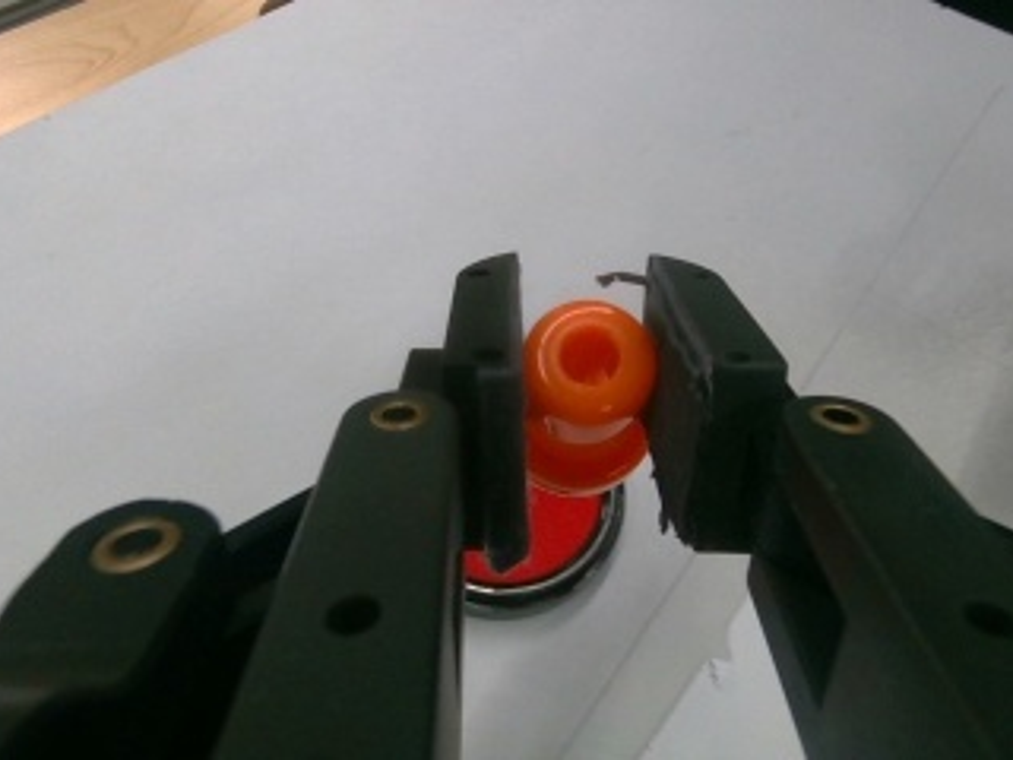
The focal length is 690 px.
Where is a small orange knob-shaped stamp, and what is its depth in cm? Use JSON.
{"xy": [587, 343], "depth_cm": 10.4}
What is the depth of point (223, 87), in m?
0.29
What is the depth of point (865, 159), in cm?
31.1
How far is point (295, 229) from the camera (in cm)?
25.1
